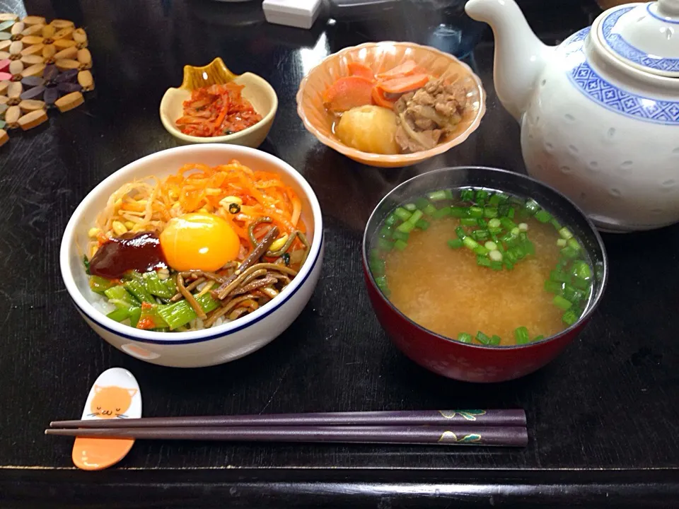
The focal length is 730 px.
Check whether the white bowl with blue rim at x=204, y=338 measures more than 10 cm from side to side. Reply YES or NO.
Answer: YES
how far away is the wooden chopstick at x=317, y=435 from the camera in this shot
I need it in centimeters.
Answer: About 34.3 cm from the camera.
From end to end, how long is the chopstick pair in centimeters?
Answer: It comes to about 22.5 cm.
